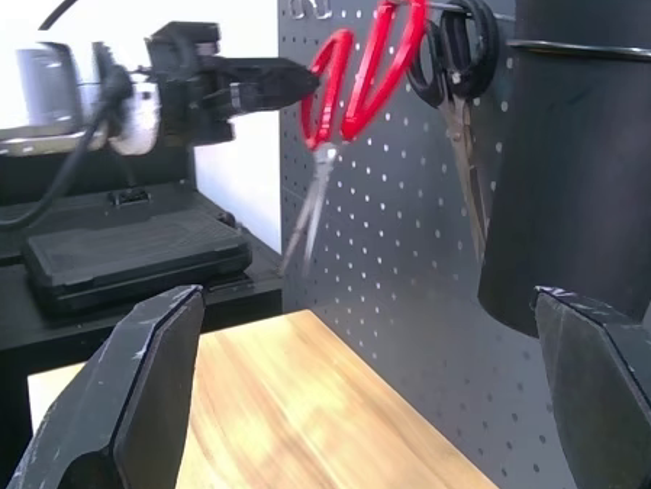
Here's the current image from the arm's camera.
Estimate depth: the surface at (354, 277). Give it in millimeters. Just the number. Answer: 541
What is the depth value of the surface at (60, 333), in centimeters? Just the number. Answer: 79.6
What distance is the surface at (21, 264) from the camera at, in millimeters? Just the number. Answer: 1020
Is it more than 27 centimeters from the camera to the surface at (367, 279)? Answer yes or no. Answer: Yes.
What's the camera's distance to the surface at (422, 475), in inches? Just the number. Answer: 16.1
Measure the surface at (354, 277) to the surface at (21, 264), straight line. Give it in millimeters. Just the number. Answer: 747
